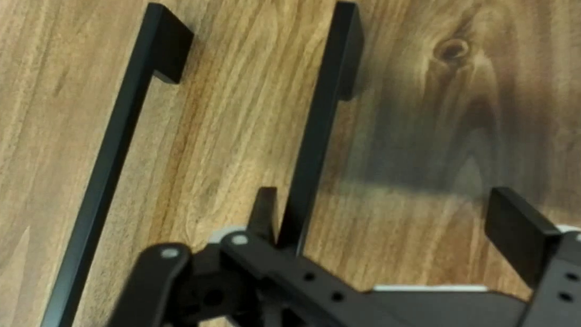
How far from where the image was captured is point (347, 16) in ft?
0.598

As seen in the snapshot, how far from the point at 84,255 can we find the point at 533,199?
21.1cm

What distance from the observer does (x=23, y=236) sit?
23.9cm

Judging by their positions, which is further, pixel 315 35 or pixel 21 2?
pixel 21 2

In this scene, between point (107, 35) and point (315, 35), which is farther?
point (107, 35)

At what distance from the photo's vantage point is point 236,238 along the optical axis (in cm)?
11.6

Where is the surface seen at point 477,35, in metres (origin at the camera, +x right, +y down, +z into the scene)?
(0.095, -0.065, 0.191)

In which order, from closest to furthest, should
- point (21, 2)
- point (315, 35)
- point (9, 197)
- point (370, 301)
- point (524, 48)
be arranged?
point (370, 301), point (524, 48), point (315, 35), point (9, 197), point (21, 2)

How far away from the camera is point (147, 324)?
0.276 feet

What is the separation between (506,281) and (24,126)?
11.36 inches

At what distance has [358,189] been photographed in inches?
7.57

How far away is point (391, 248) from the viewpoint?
18.3cm

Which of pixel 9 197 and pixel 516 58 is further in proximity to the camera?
pixel 9 197

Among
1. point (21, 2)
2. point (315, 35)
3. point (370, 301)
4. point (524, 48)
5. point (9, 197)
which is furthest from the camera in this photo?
point (21, 2)

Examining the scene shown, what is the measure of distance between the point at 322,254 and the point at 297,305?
10.7 centimetres

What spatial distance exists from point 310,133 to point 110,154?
10.2 centimetres

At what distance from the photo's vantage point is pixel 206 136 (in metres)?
0.219

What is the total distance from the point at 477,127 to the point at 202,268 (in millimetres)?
143

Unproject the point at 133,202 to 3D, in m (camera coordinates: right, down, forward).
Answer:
(-0.088, 0.022, 0.223)

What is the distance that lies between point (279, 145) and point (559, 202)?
0.440ft

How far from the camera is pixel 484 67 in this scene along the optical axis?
187mm

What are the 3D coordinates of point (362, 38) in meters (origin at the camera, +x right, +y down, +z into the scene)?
(0.038, -0.066, 0.202)

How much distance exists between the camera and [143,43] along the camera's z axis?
0.674 ft
